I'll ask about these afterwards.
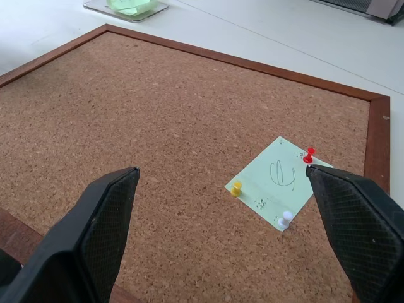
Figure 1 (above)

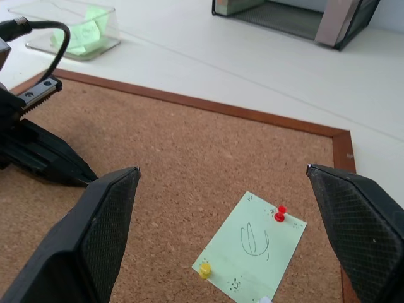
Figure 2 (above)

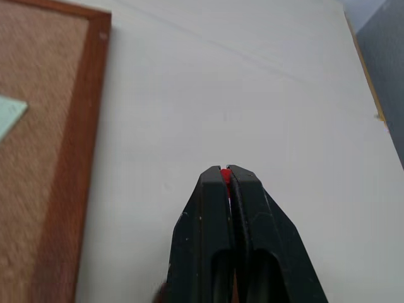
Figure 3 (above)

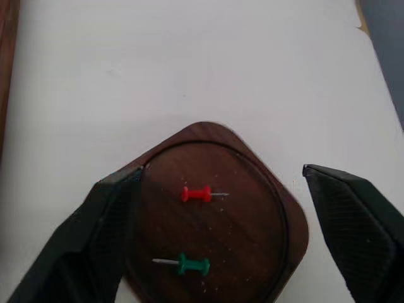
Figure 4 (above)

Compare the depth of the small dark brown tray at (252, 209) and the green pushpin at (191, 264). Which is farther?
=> small dark brown tray
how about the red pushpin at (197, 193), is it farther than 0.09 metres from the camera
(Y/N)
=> Y
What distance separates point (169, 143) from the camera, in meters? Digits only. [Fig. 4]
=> 0.137
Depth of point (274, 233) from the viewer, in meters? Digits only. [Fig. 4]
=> 0.134
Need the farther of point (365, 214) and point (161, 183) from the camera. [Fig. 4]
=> point (161, 183)
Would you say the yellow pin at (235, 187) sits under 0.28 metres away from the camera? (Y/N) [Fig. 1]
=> Y
